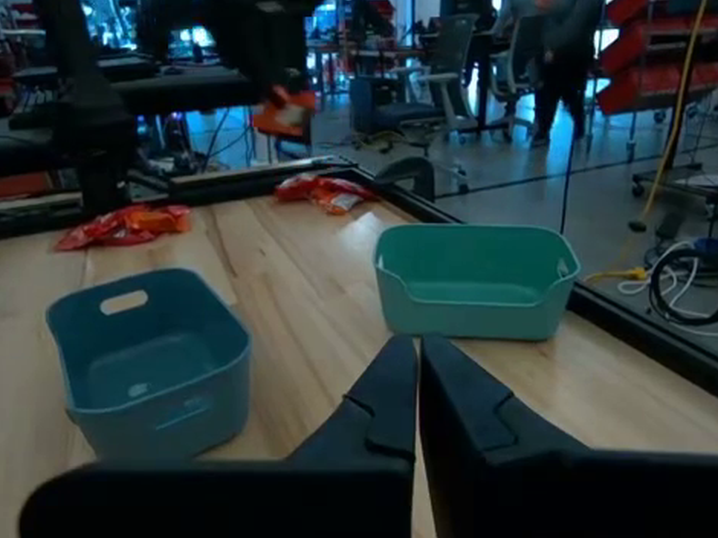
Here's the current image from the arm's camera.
If the gripper were to line up with the teal bin at (x=475, y=280), would it shift left or right? Use a full sentence. In this image, the teal bin at (x=475, y=280) sits on the gripper's right.
As viewed from the wrist camera, by how much is the blue bin at (x=156, y=356) above or below the gripper's line? Use a full sentence. Aligning the fingers with the blue bin at (x=156, y=356), as seen in the wrist camera, takes a vertical move of 13.9 centimetres down.
How far ahead of the fingertips is the teal bin at (x=475, y=280), measured along the gripper's pointing direction? Use a full sentence. Moving straight along its axis, the tool tip reaches the level of the teal bin at (x=475, y=280) after 33.0 centimetres.
Compute the distance along the gripper's forward axis from the finger tips to the blue bin at (x=156, y=356). Use a full sentence. To be level with the blue bin at (x=156, y=356), the gripper must still advance 23.7 centimetres.
How far do I shift left or right to line up with the blue bin at (x=156, y=356)? Use a full sentence. Relative to the jaws, the side-to-side position of the blue bin at (x=156, y=356) is 16.4 centimetres left.
